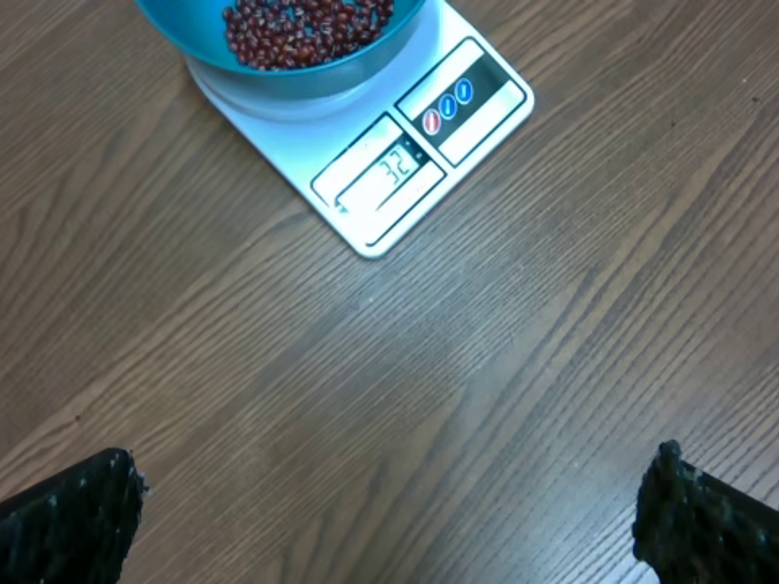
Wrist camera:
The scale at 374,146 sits 26 centimetres from the gripper's fingertips.
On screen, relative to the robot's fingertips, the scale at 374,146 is higher.
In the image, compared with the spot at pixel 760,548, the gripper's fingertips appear higher.
